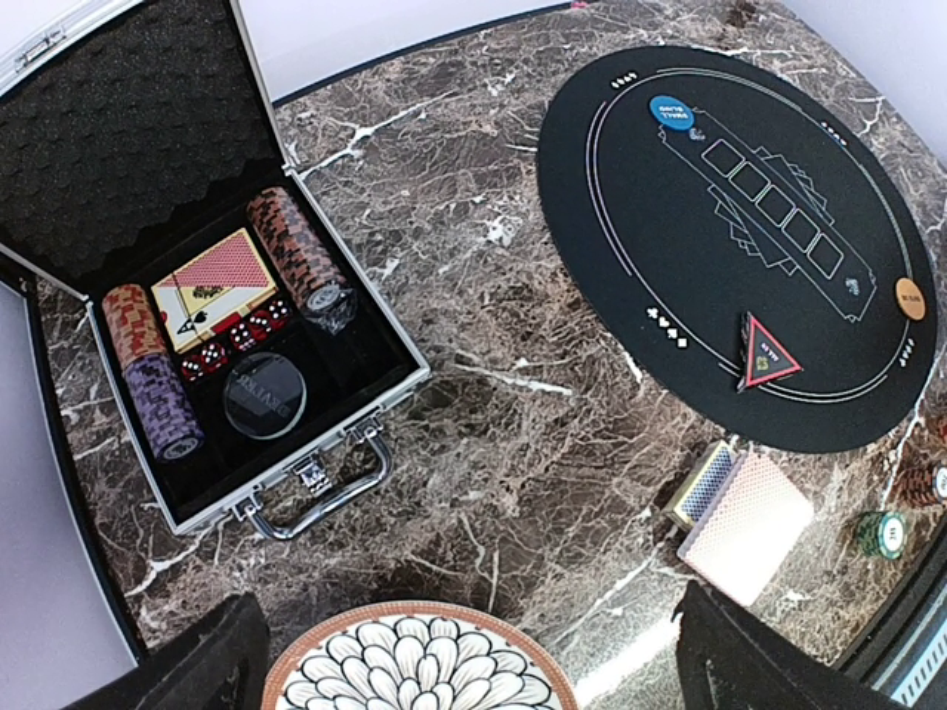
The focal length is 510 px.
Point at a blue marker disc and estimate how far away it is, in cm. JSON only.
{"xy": [672, 114], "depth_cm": 45.1}
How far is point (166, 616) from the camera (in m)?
0.291
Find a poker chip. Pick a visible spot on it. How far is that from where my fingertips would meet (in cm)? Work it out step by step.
Where the fingertips would meet: pixel (472, 625), depth ≈ 9.2 cm
Poker chip: pixel (323, 296), depth ≈ 33.9 cm
Ahead = object depth − fingertip depth = 33.9 − 9.2 = 24.7 cm
Right of the fingertips ≈ -9.7 cm
Down from the fingertips ≈ -9.5 cm
Total distance = √(ahead² + right² + down²) = √(24.7² + (-9.7)² + (-9.5)²) = 28.2 cm
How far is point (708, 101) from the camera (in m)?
0.466
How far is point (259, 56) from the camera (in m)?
0.402
